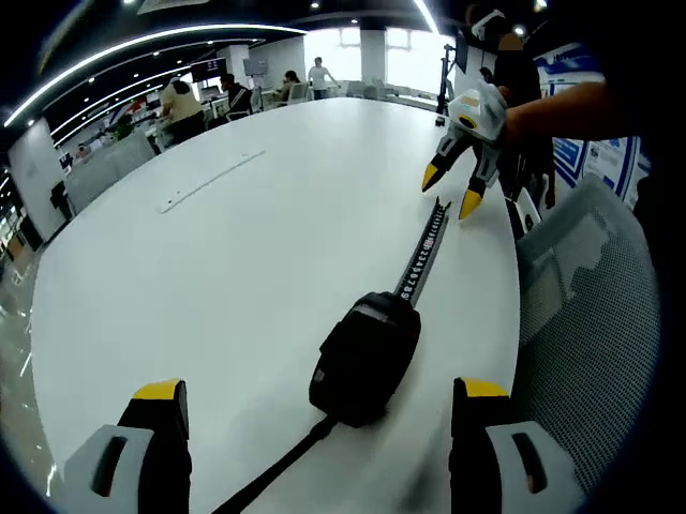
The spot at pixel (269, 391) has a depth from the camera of 16.0cm.
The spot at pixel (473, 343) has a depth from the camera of 18.0cm.
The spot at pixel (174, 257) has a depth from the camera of 26.2cm.
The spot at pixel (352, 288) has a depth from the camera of 22.5cm.
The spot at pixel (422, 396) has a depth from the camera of 15.4cm.
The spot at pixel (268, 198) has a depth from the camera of 34.0cm.
